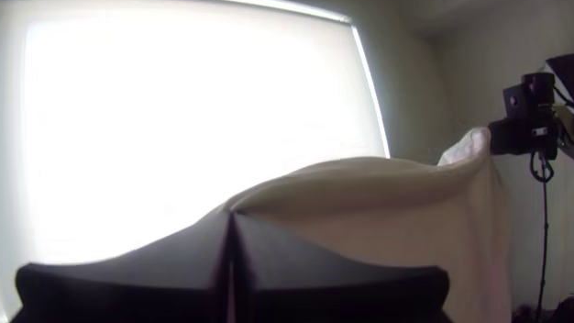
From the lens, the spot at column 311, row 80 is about 114.5 cm away.
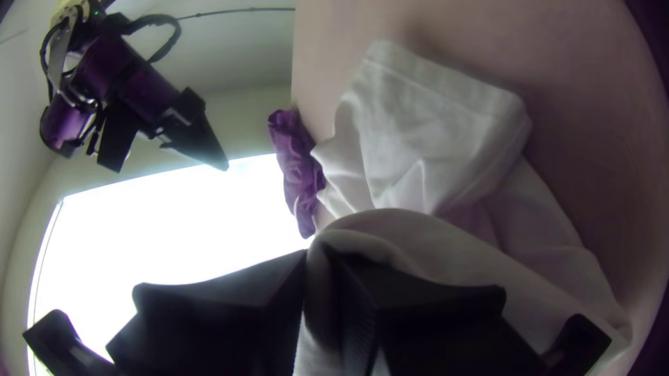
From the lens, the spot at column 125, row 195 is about 80.8 cm away.
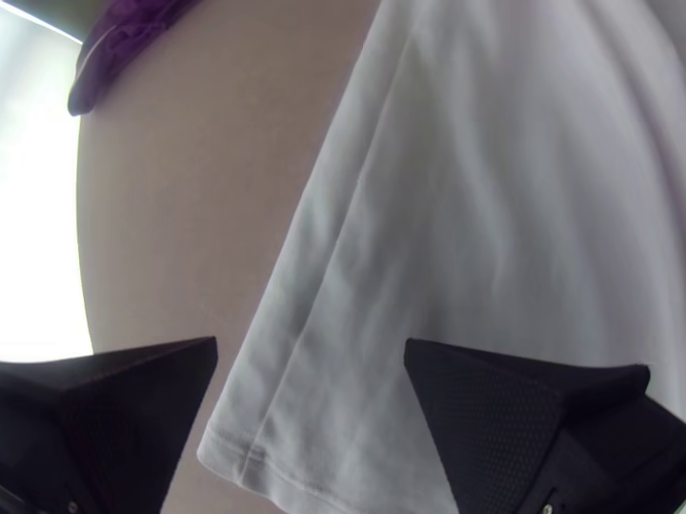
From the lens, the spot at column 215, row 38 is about 21.0 cm away.
